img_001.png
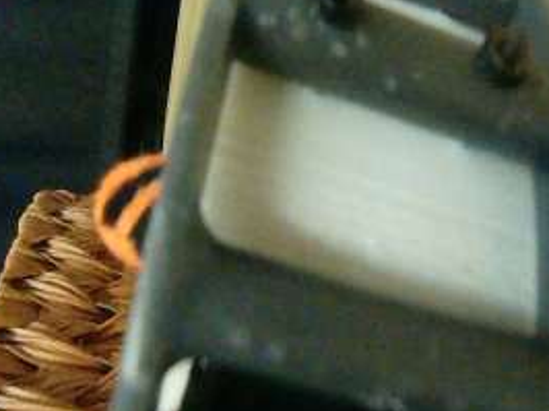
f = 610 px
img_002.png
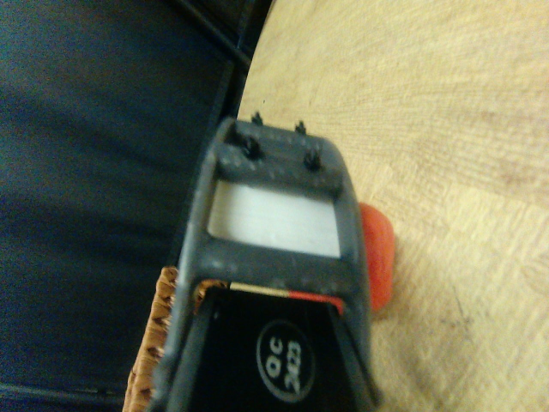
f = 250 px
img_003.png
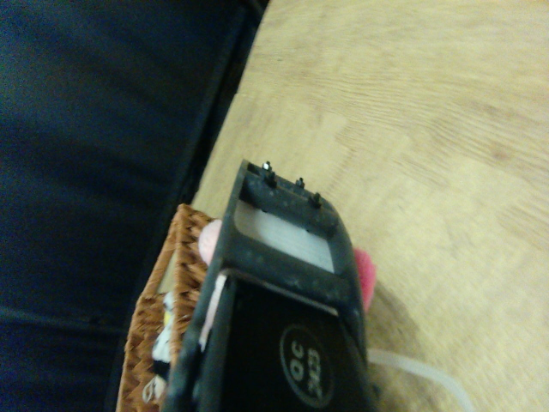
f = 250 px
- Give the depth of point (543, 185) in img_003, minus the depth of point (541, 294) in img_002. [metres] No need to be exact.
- 0.03 metres.
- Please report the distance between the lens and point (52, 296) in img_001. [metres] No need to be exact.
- Approx. 0.21 metres.
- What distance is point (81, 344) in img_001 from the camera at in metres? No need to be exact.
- Approx. 0.19 metres.
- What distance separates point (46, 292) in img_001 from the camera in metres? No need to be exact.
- Approx. 0.21 metres.
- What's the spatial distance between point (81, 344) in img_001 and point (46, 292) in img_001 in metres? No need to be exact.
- Approx. 0.03 metres.
